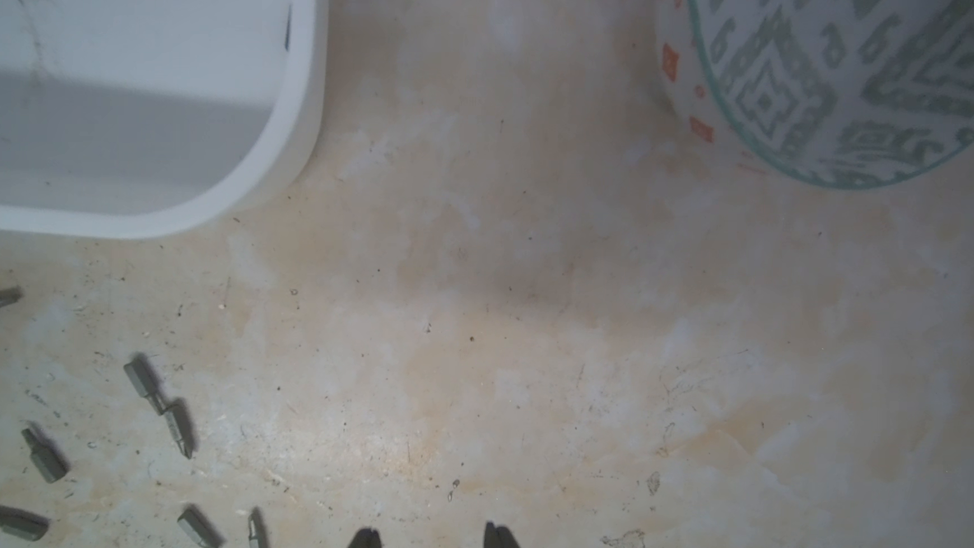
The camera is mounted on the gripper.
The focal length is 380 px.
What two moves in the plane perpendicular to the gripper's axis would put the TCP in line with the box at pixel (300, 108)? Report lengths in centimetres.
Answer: The sideways and vertical offset from the gripper's axis to the box at pixel (300, 108) is 3.4 cm to the left and 8.8 cm up.
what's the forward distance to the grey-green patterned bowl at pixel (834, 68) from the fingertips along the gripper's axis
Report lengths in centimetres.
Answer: 10.6 cm or so.
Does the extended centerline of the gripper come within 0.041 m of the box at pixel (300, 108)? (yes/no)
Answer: no
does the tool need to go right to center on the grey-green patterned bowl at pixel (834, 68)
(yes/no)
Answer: yes
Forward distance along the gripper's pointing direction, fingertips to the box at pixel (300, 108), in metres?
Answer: Estimated 0.040 m.
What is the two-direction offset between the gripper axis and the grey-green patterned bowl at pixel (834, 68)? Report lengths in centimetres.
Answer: You'd move 15.0 cm to the right and 10.2 cm up.
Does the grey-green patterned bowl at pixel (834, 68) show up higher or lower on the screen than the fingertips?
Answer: The grey-green patterned bowl at pixel (834, 68) is higher in the picture.
